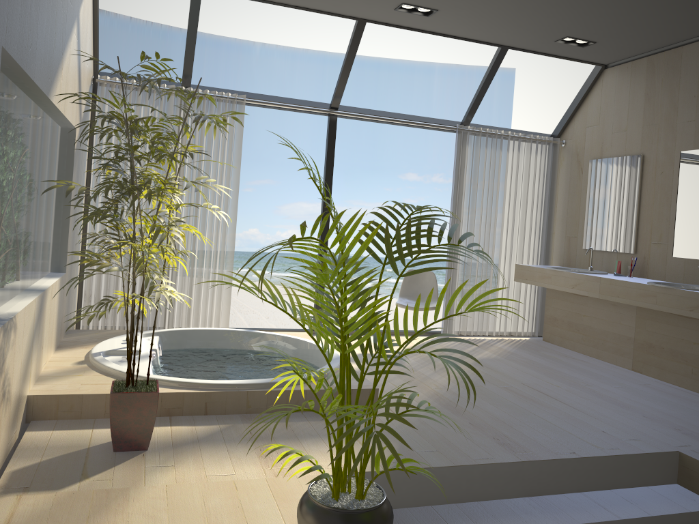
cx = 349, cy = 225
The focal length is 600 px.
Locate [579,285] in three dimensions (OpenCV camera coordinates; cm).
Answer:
(197, 51, 517)

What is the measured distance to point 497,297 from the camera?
609cm

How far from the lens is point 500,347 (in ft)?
18.6

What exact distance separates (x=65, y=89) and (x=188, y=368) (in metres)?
1.90

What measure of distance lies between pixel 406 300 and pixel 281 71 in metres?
11.5

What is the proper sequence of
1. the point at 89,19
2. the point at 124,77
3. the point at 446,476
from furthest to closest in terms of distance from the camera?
the point at 89,19
the point at 446,476
the point at 124,77

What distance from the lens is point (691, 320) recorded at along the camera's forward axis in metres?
4.56

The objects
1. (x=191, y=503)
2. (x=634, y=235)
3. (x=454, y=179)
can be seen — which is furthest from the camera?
(x=454, y=179)

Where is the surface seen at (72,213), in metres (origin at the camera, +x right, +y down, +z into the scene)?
(-1.92, -0.09, 4.19)

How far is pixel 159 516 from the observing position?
210 cm

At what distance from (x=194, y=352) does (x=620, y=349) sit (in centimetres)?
356

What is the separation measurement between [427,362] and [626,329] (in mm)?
1790

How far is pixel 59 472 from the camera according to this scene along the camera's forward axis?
93.9 inches

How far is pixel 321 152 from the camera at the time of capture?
52.7ft

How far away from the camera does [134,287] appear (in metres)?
2.66

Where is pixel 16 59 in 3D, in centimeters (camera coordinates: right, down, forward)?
(-120, -60, 217)

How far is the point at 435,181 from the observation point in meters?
16.3

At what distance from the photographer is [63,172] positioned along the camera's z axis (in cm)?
396

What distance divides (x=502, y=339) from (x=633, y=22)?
10.3 ft

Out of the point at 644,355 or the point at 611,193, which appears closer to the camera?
the point at 644,355

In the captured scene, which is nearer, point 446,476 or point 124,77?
point 124,77

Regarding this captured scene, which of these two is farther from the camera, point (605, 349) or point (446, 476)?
point (605, 349)

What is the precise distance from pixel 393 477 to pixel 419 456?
226 mm
